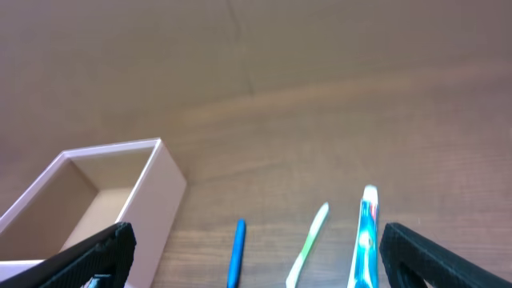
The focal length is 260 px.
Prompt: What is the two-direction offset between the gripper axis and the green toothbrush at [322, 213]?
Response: 9.1 centimeters to the right; 15.7 centimeters down

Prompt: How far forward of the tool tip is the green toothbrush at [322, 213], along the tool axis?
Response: 20.4 centimeters

